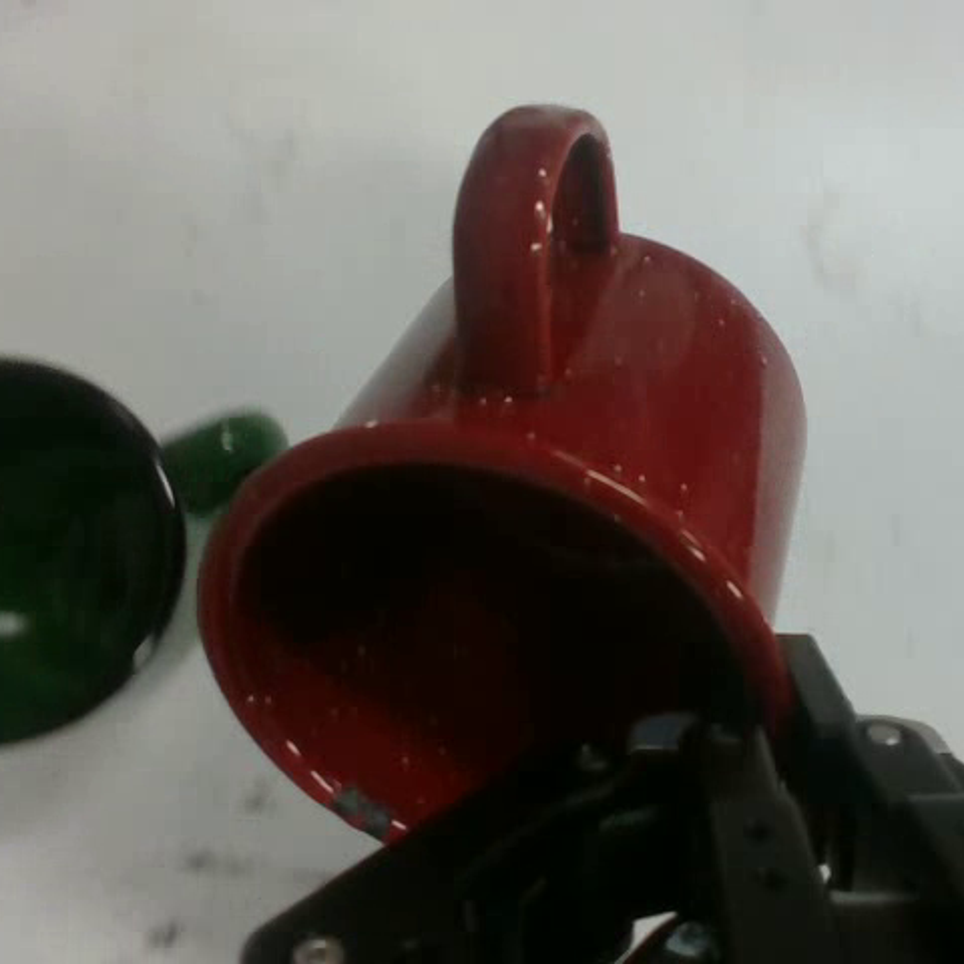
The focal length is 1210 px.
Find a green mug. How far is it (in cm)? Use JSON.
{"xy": [49, 501], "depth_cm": 35.5}
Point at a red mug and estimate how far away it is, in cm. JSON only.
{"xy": [521, 557], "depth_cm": 22.8}
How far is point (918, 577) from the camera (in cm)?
37.5
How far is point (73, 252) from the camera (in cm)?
37.0
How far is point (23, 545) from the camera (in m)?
0.355
